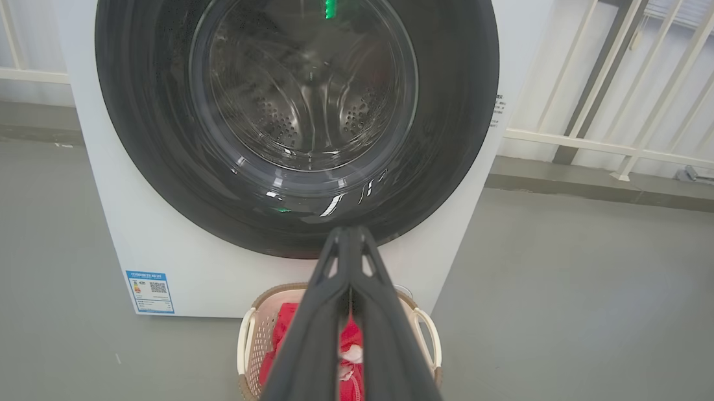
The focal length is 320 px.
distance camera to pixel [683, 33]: 121 cm
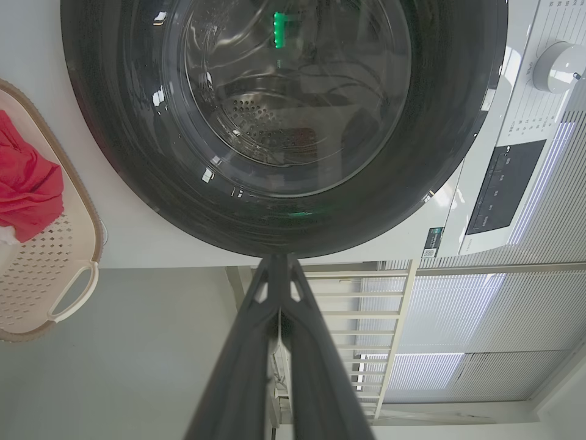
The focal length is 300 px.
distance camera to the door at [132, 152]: 37 cm
